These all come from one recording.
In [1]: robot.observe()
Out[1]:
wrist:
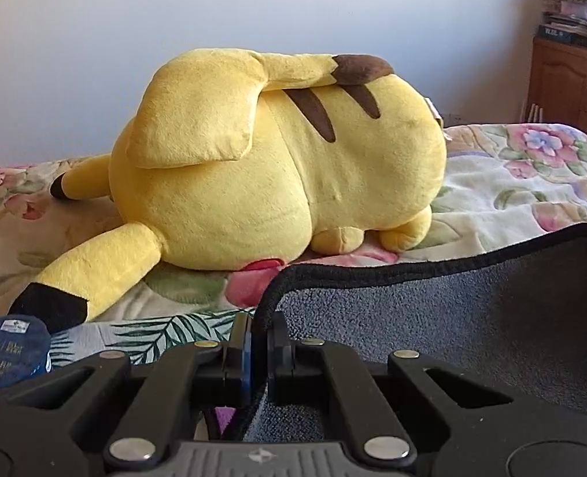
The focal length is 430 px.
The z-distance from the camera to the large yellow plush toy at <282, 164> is 16.4 in.
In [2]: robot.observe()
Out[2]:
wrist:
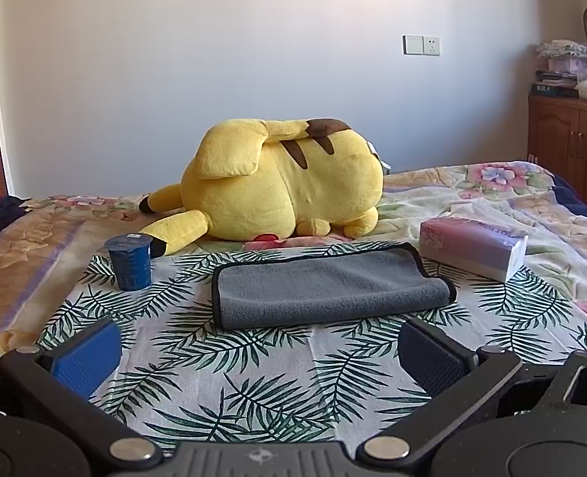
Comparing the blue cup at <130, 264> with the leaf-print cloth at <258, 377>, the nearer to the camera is the leaf-print cloth.
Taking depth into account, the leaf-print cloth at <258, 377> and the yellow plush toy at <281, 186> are 17.1 in apart.
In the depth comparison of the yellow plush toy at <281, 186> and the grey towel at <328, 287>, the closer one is the grey towel.
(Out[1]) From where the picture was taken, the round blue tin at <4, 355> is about 8.3 in away.
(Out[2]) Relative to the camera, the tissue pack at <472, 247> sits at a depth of 22.5 in.
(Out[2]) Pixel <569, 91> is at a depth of 58.2 in.
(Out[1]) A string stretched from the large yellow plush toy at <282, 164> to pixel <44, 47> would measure 46.7 in.
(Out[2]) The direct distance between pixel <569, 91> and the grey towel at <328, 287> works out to 63.9 in.
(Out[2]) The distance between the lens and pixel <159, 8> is 58.9 in.
